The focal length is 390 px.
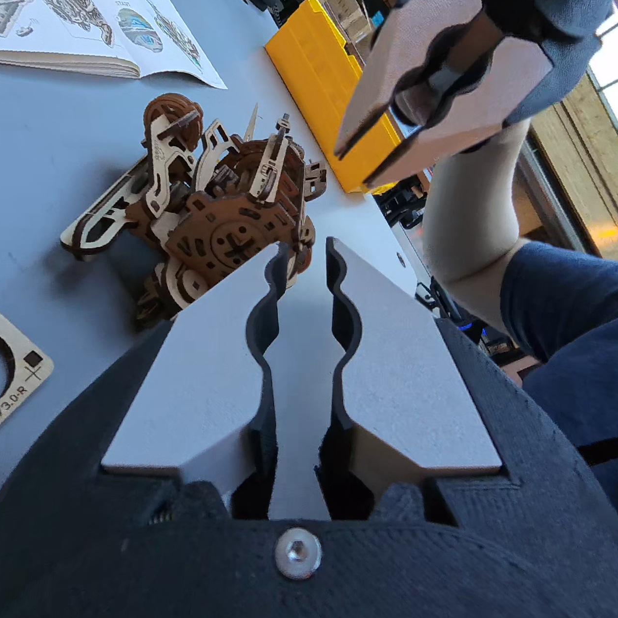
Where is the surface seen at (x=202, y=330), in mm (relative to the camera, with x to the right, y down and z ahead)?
(-25, 4, 93)

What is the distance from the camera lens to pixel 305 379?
10.83 inches

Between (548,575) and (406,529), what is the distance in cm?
1.9

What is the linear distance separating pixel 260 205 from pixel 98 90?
148 millimetres

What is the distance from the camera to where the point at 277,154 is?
172 mm

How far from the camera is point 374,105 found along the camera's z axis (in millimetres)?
149

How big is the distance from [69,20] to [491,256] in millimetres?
393

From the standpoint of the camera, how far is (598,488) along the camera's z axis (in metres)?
0.064

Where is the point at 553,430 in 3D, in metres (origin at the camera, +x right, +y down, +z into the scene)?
(0.043, 0.021, 0.071)

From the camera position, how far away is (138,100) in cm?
24.2

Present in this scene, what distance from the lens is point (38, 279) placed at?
14.3cm

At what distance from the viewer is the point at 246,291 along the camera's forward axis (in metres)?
0.105

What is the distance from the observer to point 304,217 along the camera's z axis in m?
0.172

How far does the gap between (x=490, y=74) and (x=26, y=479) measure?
201 mm

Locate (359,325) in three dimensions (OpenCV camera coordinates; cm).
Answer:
(1.2, 0.3, 9.4)

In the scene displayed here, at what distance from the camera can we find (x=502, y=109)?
0.162 meters
